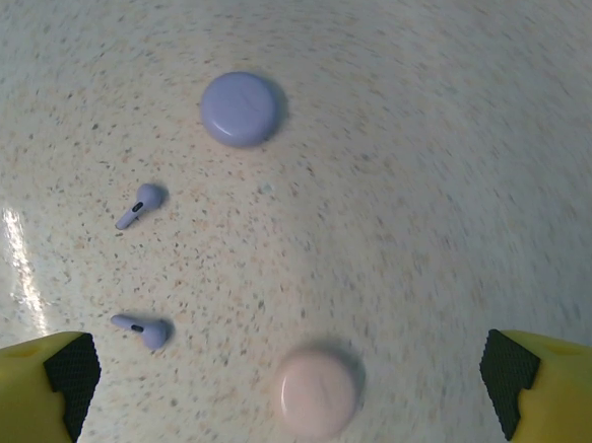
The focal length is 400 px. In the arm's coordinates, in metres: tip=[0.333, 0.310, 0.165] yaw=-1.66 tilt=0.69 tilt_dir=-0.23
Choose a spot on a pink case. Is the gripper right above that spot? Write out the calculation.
Pink case: at (317, 392)
Spot straight below the gripper: (259, 316)
Error right in the picture ≈ 0.031 m
Error up in the picture ≈ -0.040 m
Picture right, in the arm's axes = (cos(yaw), sin(yaw)) = (cos(-1.66), sin(-1.66)) = (-0.089, -0.996)
Picture up, in the arm's axes = (-sin(yaw), cos(yaw)) = (0.996, -0.089)
Move = error right × picture right + error up × picture up = 0.031 × (-0.089, -0.996) + (-0.040) × (0.996, -0.089) = (-0.043, -0.027) m
Target = tip + move = (0.333, 0.310) + (-0.043, -0.027) = (0.290, 0.283) m
Distance to move = √((-0.043)² + (-0.027)²) = 0.051 m
Lined up (within 0.02 m)? 0.051 ≥ 0.02, so no
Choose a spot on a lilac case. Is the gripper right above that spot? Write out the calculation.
Lilac case: at (242, 108)
Spot straight below the gripper: (259, 316)
Error right in the picture ≈ -0.011 m
Error up in the picture ≈ 0.125 m
Picture right, in the arm's axes = (cos(yaw), sin(yaw)) = (cos(-1.66), sin(-1.66)) = (-0.089, -0.996)
Picture up, in the arm's axes = (-sin(yaw), cos(yaw)) = (0.996, -0.089)
Move = error right × picture right + error up × picture up = -0.011 × (-0.089, -0.996) + 0.125 × (0.996, -0.089) = (0.125, 0.000) m
Target = tip + move = (0.333, 0.310) + (0.125, 0.000) = (0.458, 0.310) m
Distance to move = √(0.125² + 0.000²) = 0.125 m
Lined up (within 0.02 m)? 0.125 ≥ 0.02, so no
